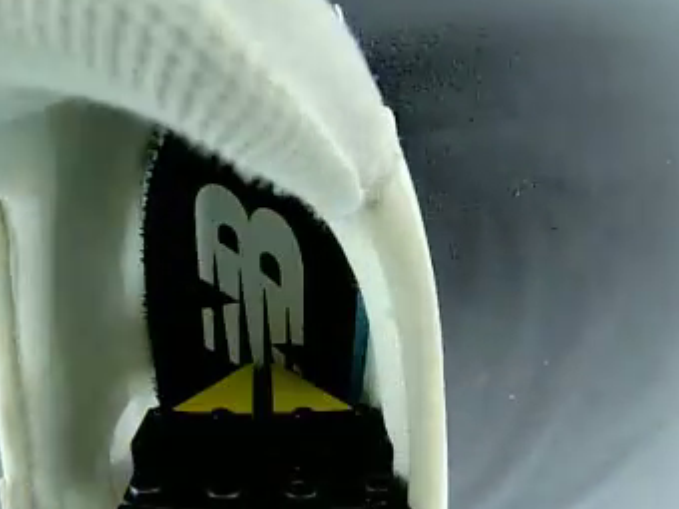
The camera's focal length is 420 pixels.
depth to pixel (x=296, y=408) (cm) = 8.6
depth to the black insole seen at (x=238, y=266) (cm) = 10.3
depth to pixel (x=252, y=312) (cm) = 10.5
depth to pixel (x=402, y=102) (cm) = 12.9
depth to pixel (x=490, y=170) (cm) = 13.6
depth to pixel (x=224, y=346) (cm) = 10.9
